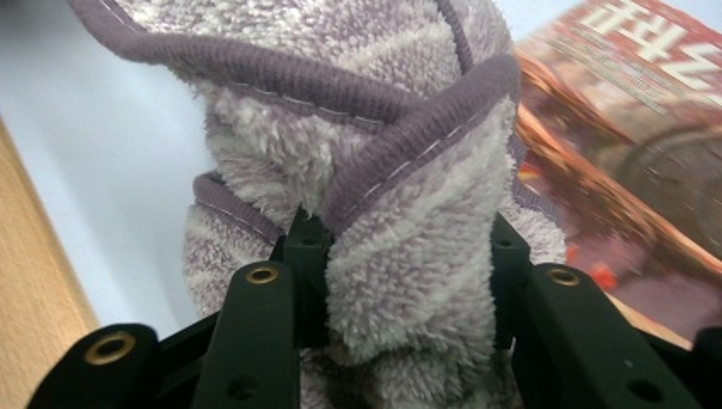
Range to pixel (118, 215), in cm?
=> 12.8
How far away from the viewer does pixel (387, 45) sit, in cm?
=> 8.5
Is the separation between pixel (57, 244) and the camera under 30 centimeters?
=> Yep.
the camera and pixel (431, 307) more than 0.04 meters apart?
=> Yep.
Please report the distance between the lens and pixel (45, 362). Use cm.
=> 10.5
